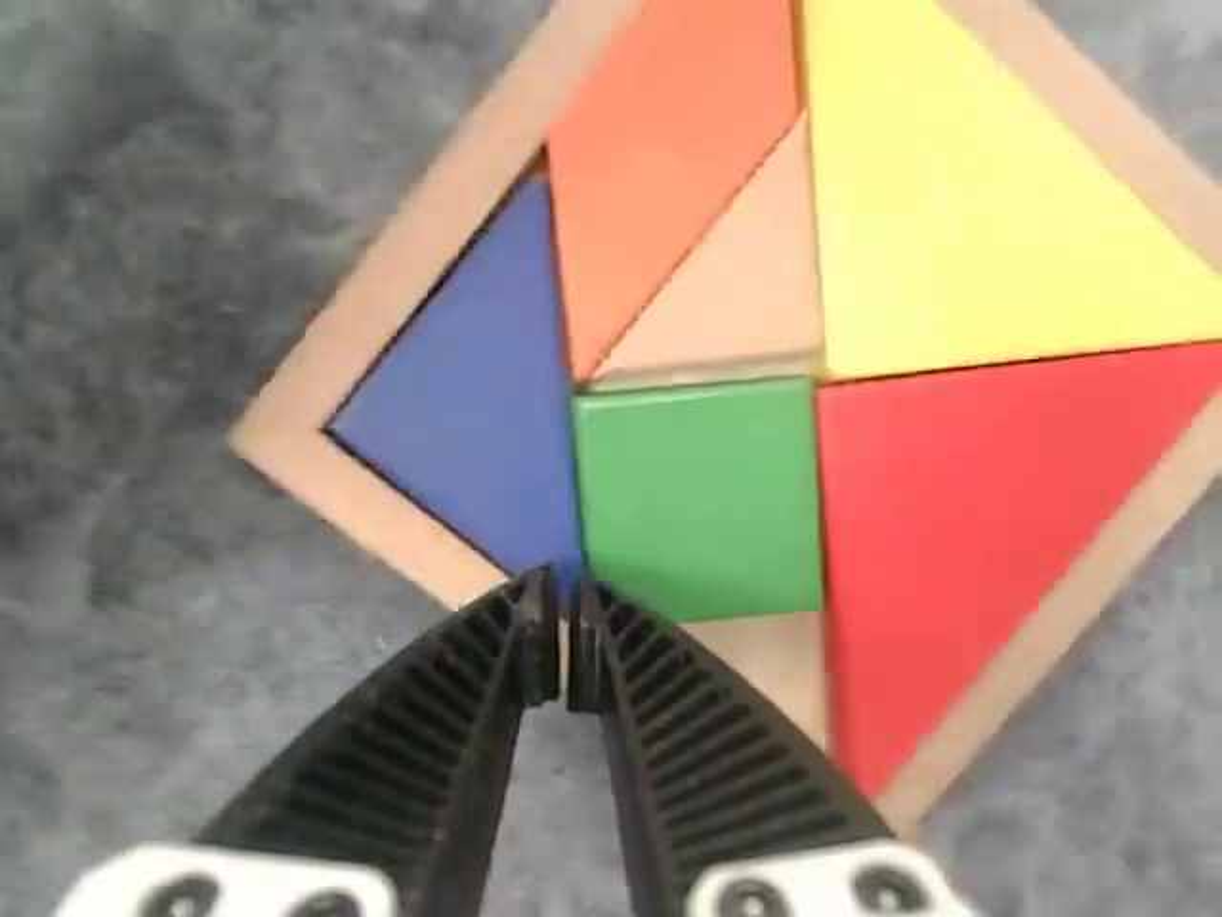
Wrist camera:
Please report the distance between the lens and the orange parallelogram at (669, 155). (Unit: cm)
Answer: That's 12.3 cm.
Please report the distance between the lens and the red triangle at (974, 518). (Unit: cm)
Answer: That's 12.9 cm.
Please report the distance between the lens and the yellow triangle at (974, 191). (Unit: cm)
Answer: That's 12.4 cm.
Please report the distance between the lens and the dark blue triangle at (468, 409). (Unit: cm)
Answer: That's 12.3 cm.
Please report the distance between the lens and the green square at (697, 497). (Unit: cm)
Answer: That's 12.5 cm.
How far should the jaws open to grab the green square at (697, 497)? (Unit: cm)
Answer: Just about 3.4 cm.
